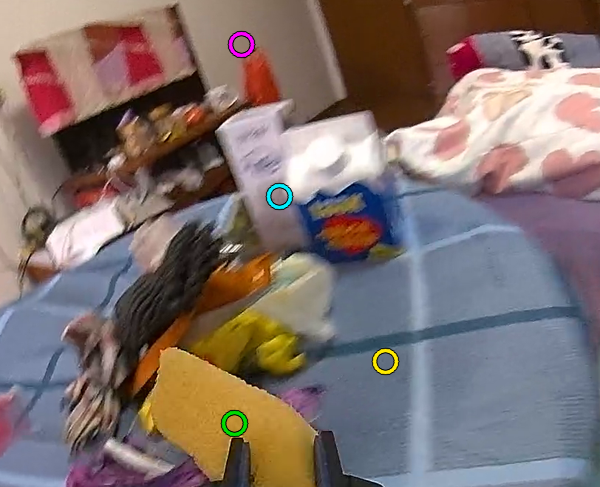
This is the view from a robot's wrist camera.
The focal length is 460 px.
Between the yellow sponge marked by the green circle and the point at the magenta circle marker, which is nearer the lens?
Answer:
yellow sponge marked by the green circle
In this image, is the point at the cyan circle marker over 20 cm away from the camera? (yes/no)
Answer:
Yes.
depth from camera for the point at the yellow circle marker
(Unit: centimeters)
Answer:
25.6
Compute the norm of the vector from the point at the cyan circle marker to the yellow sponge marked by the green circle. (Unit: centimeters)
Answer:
29.5
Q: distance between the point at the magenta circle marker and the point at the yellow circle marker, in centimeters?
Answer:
294.1
